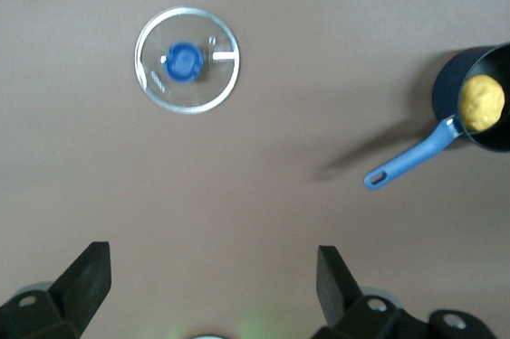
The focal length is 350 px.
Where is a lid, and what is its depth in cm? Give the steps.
Pixel: (207, 84)
Opposite edges: (187, 6), (187, 114)
Size in pixels = 114 − 6 = 108 px
True size ≈ 17.7 cm
Distance from the camera = focal length × true size / size in pixels = 350 × 17.7 / 108 = 57.4 cm
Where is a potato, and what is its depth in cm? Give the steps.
Pixel: (481, 103)
Opposite edges: (476, 75), (486, 129)
Size in pixels = √((486 − 476)² + (129 − 75)²) = 55 px
True size ≈ 9.1 cm
Distance from the camera = focal length × true size / size in pixels = 350 × 9.1 / 55 = 57.9 cm
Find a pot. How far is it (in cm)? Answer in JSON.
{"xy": [447, 89], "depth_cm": 55.9}
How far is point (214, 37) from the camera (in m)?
0.581
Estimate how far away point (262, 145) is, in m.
0.620
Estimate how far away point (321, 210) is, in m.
0.648
